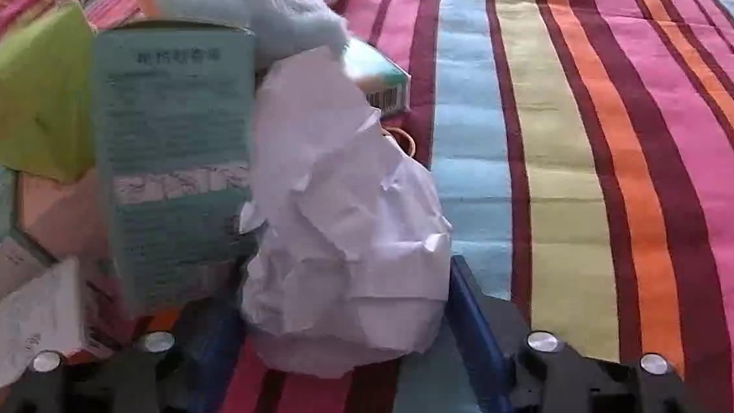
I'd like to know the width of the white plastic wrapper at (345,287).
A. 7.7 centimeters B. 5.5 centimeters C. 10.9 centimeters D. 3.9 centimeters
B

Depth estimate for the white plastic wrapper at (345,287), please.
A. 2.6 centimeters B. 4.9 centimeters C. 9.4 centimeters D. 17.9 centimeters
C

